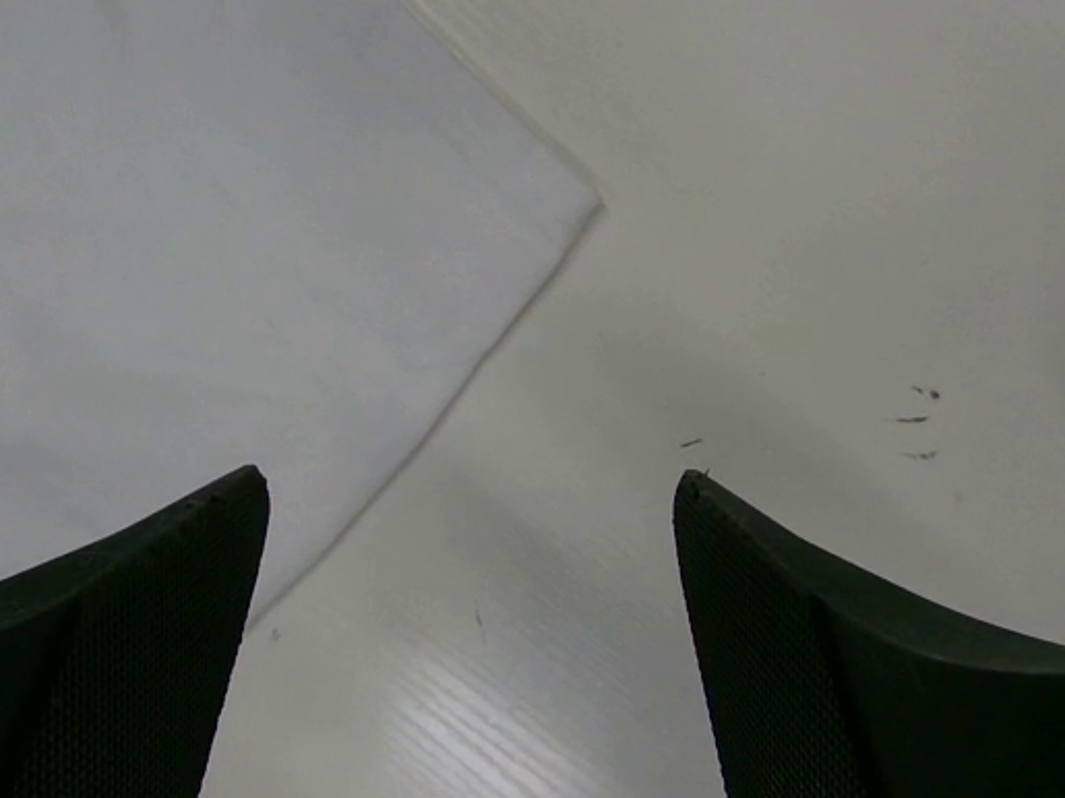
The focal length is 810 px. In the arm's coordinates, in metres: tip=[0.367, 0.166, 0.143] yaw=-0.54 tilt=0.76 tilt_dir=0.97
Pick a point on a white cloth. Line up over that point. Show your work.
White cloth: at (176, 218)
Where the gripper would land: (462, 397)
Offset right in the image ≈ -0.093 m
Offset up in the image ≈ 0.058 m
Image right, in the arm's axes = (cos(yaw), sin(yaw)) = (cos(-0.54), sin(-0.54)) = (0.858, -0.514)
Image up, in the arm's axes = (-sin(yaw), cos(yaw)) = (0.514, 0.858)
Move = offset right × image right + offset up × image up = -0.093 × (0.858, -0.514) + 0.058 × (0.514, 0.858) = (-0.050, 0.098) m
Goal = tip + move = (0.367, 0.166) + (-0.050, 0.098) = (0.317, 0.264) m
Length of the move = √((-0.050)² + 0.098²) = 0.110 m
Already lined up (within 0.02 m)? 0.110 ≥ 0.02, so no
